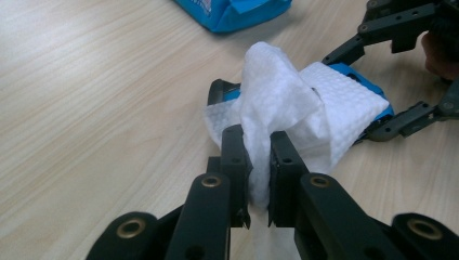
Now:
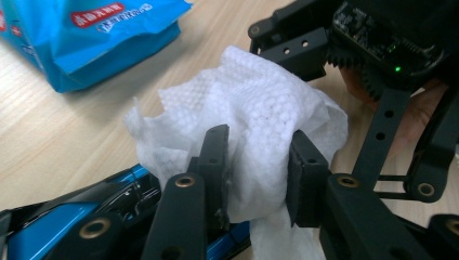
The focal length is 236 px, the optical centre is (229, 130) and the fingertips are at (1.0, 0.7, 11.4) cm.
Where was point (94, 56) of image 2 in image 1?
[255, 5]
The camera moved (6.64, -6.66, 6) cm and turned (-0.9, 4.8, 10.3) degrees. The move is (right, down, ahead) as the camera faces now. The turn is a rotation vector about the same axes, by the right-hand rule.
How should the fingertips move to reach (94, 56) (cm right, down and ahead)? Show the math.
In image 1: (255, 5)
Lens distortion: small
Corrected for the turn = (255, 5) rotated by (0.9, -4.8, -10.3) degrees = (212, 0)
Parallax in x = 212 - 94 = 118 px
Pixels from centre = 212 - 229 = -17 px
Depth = (focal length * move right - pixels from centre * move ahead) / parallax = (236 * 6.64 - (-17) * 6) / 118 = (1567.04 - (-102)) / 118 = 1669.04 / 118 = 14.1 cm
Right of the camera = (x - centre x) * depth / focal length = (94 - 229) * 14.1 / 236 = -8.1 cm
Down from the camera = (y - centre y) * depth / focal length = (56 - 130) * 14.1 / 236 = -4.4 cm
From the fingertips = (right, down, depth) - fingertips = (-8.1, -4.4, 14.1) - (1.0, 0.7, 11.4) = (-9.1, -5.1, 2.7) cm
Would closing now pinch that exact spot? no
